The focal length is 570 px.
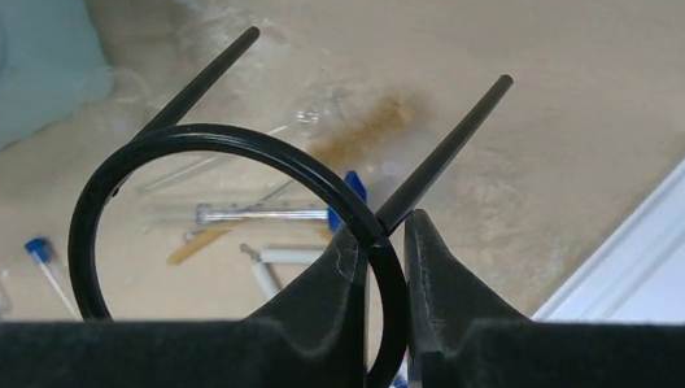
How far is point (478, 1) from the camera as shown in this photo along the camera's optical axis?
38.8 centimetres

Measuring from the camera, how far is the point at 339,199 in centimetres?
11.9

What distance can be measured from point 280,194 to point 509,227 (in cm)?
16.8

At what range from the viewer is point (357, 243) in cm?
11.6

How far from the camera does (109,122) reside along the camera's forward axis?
0.457 m

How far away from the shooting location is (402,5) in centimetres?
40.0

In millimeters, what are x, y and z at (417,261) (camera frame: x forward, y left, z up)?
(104, -14, -12)

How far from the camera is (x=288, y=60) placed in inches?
16.61

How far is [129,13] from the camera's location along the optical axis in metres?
0.451

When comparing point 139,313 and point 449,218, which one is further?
point 139,313

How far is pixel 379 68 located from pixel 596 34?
0.505 ft

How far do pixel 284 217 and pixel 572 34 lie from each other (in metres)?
0.245

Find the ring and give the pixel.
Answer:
(108, 187)

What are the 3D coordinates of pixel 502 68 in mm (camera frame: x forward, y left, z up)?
(386, -114, 89)

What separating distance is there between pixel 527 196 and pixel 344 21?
7.22 inches

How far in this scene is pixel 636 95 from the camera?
0.366 m

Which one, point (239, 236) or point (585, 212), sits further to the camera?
point (239, 236)

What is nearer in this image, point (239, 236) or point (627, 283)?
point (627, 283)
